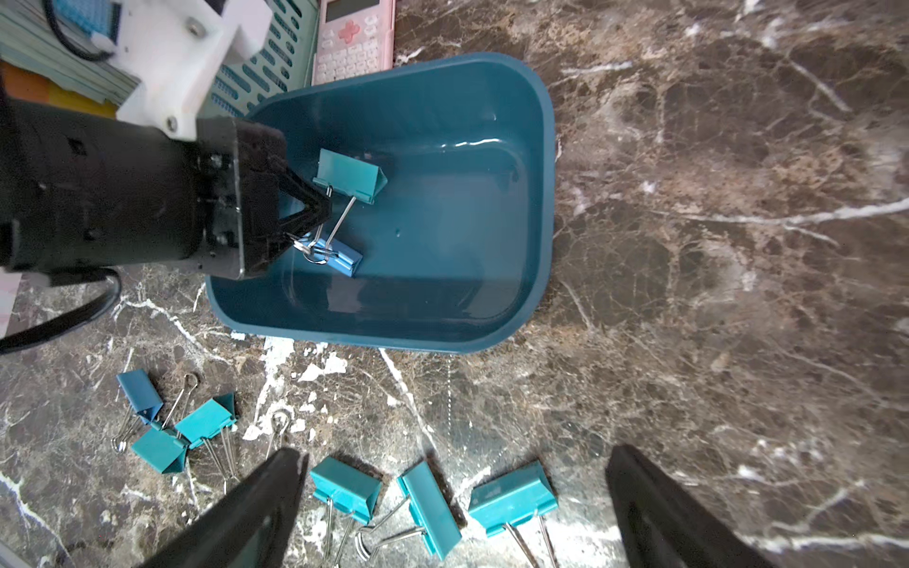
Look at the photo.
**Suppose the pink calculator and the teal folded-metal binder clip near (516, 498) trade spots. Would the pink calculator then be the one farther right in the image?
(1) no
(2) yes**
(2)

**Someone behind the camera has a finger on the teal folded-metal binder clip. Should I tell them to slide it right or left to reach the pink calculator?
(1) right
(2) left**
(2)

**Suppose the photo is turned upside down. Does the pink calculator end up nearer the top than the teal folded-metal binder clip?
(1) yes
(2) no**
(2)

